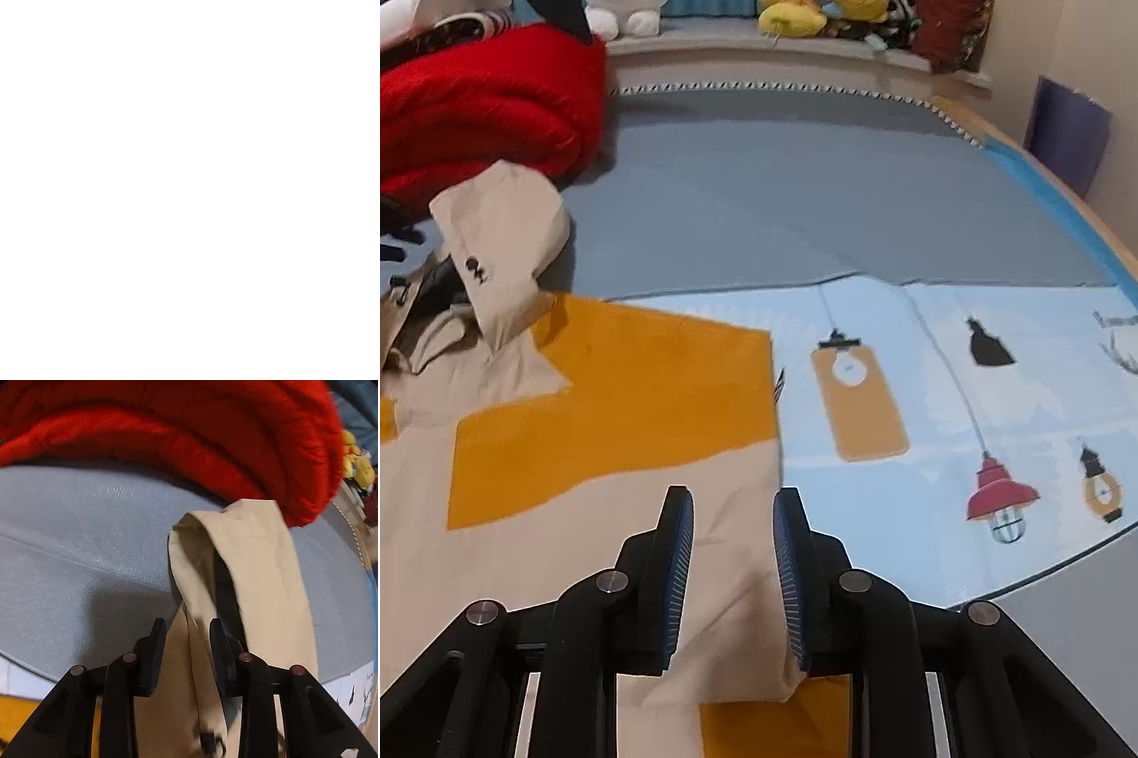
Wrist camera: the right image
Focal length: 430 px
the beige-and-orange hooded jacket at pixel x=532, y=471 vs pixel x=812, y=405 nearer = the beige-and-orange hooded jacket at pixel x=532, y=471
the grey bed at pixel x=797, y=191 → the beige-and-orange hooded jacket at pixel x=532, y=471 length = 19.0 inches
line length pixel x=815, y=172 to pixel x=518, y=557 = 24.0 inches
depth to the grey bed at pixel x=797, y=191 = 21.8 inches
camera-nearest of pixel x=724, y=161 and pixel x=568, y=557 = pixel x=568, y=557
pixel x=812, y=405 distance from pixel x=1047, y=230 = 22.0 inches
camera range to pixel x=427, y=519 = 9.3 inches
